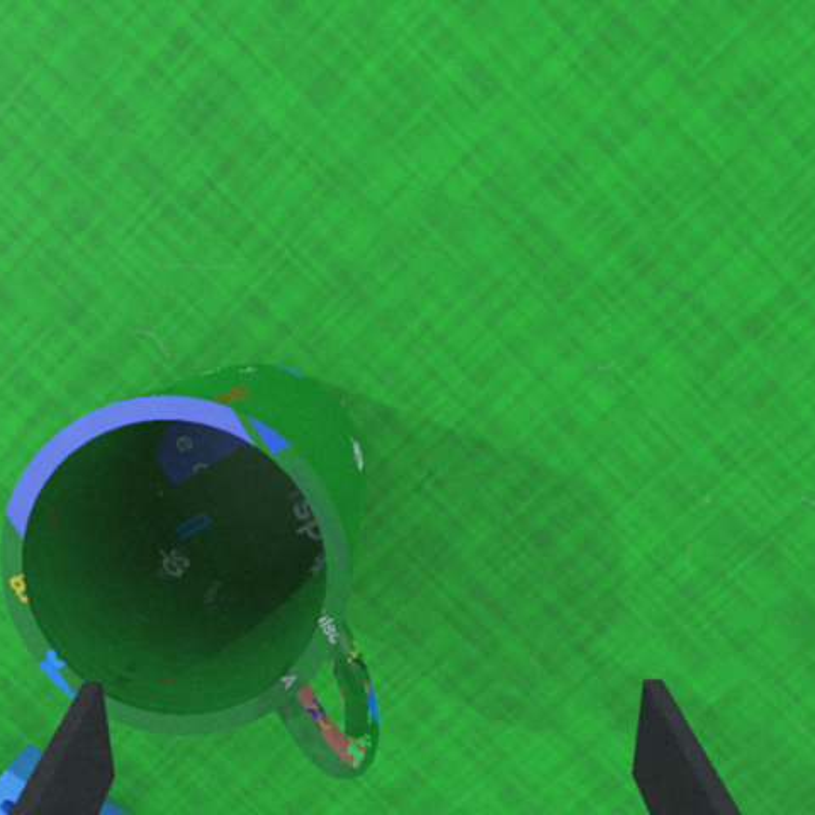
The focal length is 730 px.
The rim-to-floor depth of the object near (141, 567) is 8.4 centimetres.
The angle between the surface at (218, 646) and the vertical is 0 degrees.
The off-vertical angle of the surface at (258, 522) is 90 degrees.
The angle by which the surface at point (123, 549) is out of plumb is 0 degrees.
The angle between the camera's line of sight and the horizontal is 82 degrees.
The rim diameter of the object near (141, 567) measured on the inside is 6.5 centimetres.
